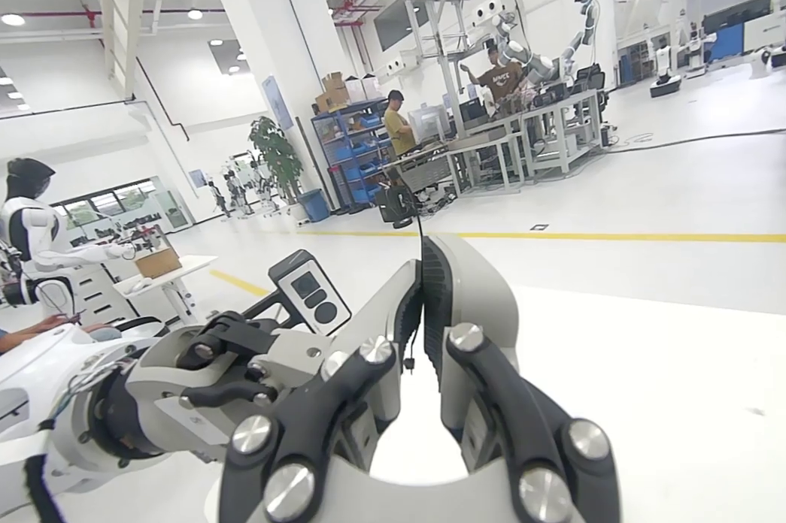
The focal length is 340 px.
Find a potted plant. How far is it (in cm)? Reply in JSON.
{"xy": [275, 151], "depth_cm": 542.6}
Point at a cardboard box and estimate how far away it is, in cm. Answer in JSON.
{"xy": [155, 264], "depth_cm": 247.8}
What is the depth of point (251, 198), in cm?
656.7
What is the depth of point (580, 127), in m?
4.031
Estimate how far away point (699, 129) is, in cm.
375.5
